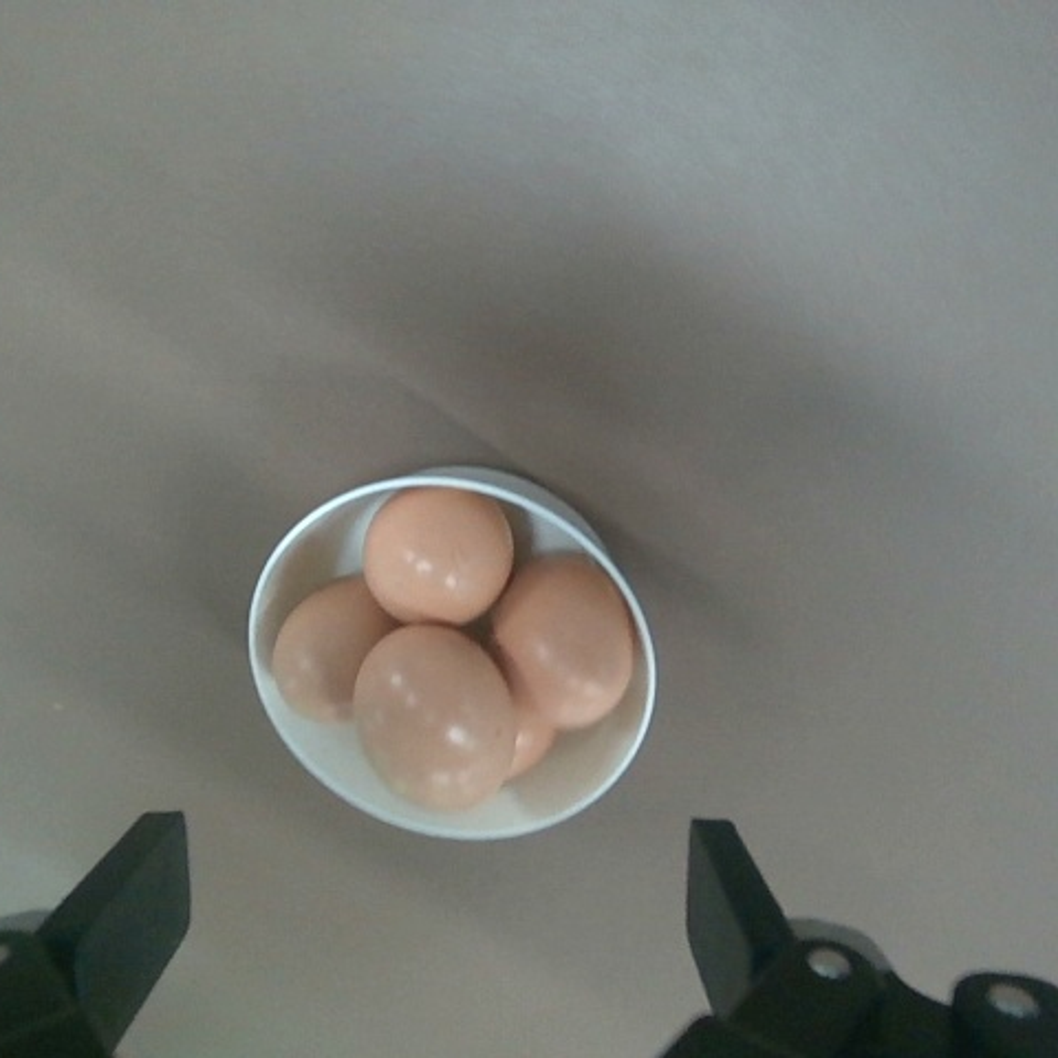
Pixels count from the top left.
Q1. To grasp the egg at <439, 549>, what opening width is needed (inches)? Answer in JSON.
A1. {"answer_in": 1.6}

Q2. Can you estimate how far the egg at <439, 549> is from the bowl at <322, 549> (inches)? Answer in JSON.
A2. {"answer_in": 1.9}

